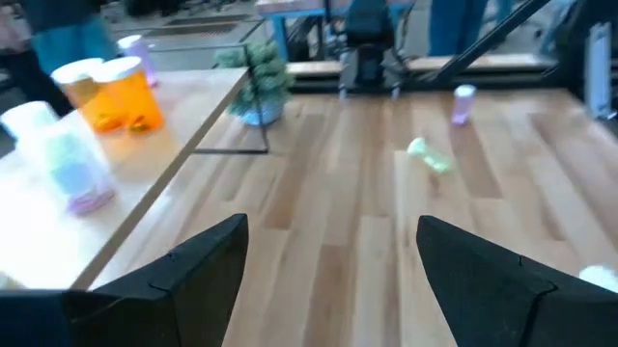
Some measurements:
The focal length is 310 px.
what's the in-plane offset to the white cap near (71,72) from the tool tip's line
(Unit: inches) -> left: 9.6 in, then up: 1.9 in
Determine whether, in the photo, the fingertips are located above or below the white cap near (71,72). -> below
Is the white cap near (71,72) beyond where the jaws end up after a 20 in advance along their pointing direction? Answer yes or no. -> no
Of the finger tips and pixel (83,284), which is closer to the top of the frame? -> the finger tips
